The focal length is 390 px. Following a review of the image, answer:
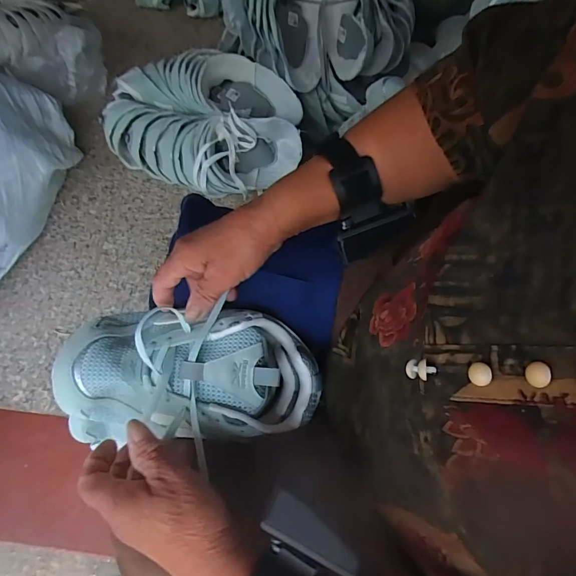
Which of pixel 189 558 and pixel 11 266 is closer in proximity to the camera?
pixel 189 558

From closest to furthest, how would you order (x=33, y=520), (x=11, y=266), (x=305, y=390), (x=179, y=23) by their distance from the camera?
(x=305, y=390) → (x=33, y=520) → (x=11, y=266) → (x=179, y=23)

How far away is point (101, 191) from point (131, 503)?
35.27 inches

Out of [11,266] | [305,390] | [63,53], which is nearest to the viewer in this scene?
[305,390]

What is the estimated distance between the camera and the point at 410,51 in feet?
3.15

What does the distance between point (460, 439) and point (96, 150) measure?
1.12m

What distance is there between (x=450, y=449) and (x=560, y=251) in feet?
0.35

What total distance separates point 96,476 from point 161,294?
0.487 ft

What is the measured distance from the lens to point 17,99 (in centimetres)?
90.9

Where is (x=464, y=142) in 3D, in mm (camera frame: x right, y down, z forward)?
(129, -106, 289)

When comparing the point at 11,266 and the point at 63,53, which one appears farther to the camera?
the point at 63,53

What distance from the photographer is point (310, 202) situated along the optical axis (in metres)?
0.32

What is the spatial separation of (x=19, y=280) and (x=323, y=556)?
93.0 centimetres

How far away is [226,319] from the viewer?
1.213 ft

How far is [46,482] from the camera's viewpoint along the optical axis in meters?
0.74

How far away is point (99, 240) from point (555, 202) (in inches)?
37.23

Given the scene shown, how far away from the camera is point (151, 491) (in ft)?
0.87

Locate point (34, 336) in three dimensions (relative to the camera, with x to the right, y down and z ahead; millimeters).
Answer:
(-543, 105, 844)

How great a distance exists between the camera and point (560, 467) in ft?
0.50

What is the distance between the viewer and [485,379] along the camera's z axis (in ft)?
0.60

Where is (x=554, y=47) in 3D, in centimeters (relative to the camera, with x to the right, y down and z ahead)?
(14.6, -13.2, 21.6)

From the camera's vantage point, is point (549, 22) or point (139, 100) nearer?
point (549, 22)

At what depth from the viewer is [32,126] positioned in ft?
2.94
